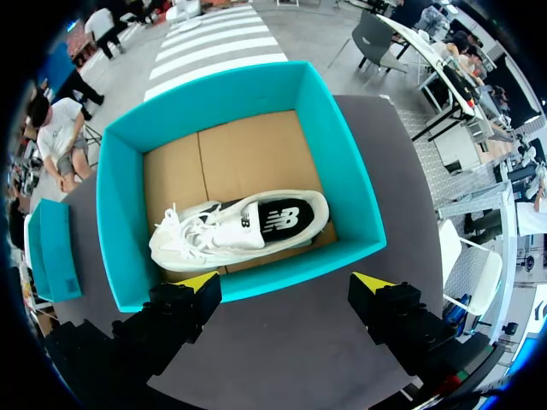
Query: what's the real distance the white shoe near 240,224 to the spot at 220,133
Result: 21.9 cm
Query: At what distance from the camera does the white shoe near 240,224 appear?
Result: 20.4 cm
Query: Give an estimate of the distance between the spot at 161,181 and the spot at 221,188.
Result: 13.4 cm
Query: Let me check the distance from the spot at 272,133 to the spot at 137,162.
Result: 29.2 cm
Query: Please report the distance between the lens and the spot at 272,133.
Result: 33.3 cm
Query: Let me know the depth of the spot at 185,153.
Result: 30.7 cm
